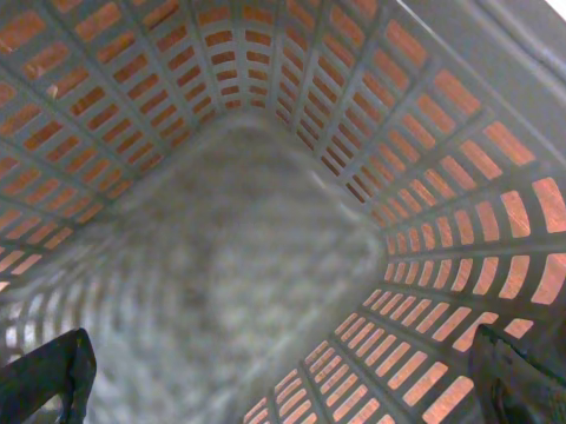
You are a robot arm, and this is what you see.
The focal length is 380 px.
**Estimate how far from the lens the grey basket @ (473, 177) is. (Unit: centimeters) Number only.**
21.5

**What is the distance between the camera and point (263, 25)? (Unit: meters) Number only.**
0.284

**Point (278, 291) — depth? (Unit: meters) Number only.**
0.375

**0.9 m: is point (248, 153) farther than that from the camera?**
No.

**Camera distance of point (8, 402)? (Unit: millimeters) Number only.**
66

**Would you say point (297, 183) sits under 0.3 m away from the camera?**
No.

